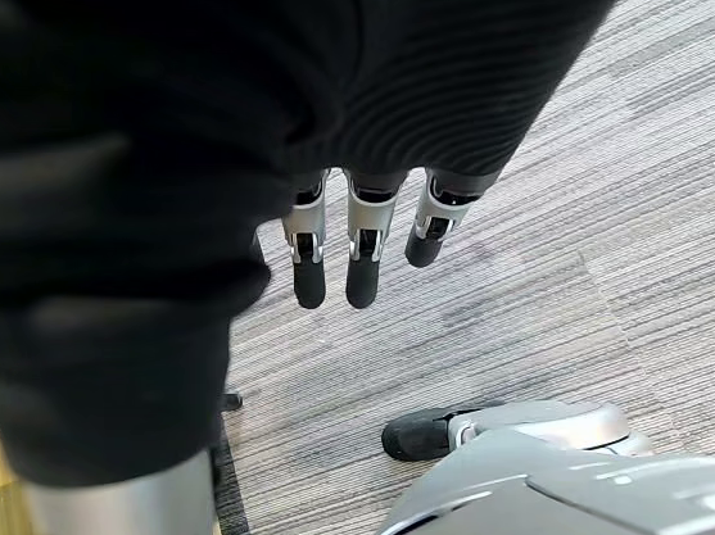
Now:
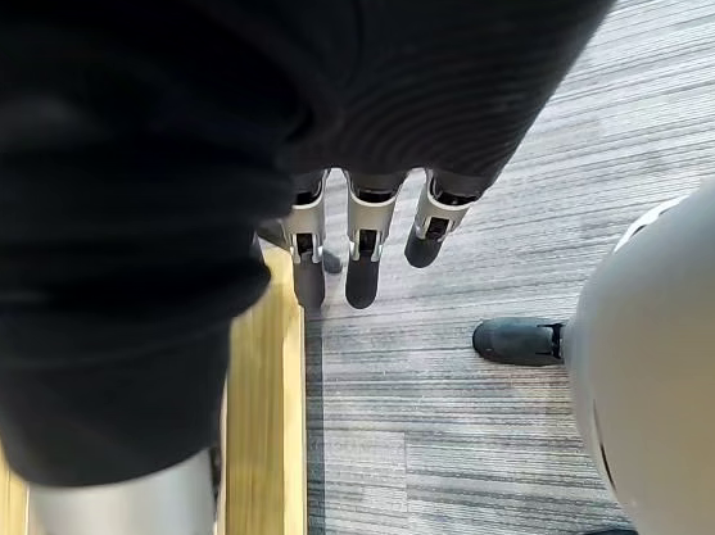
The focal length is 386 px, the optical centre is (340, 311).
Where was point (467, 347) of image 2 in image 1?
[381, 452]
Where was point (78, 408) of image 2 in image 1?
on the gripper
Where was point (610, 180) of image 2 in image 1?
[452, 270]
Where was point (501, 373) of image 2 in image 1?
[418, 471]
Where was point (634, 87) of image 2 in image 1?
hidden
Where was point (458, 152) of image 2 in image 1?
on the gripper
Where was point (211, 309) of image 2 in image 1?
on the gripper
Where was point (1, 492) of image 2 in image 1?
out of view
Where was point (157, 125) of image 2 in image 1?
on the gripper
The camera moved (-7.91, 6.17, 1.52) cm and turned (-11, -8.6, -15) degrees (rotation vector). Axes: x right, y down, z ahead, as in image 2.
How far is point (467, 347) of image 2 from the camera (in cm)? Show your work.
Same point in image 1: (381, 452)
Lens distortion: small
Without the rotation = (381, 452) rotated by (11, 8.6, 15) degrees = (409, 388)
Disparity in x = 409 - 467 = -58 px
Pixels from centre = 409 - 340 = 69 px
Depth = (focal length × move right - pixels from centre × move ahead) / disparity = (386 × (-7.91) - 69 × 1.52) / (-58) = (-3053.26 - 104.88) / (-58) = -3158.14 / (-58) = 54.5 cm
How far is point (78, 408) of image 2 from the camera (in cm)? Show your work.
Same point in image 1: it moves with the camera, so can't triangulate
Depth by eye ≈ 5.0 cm
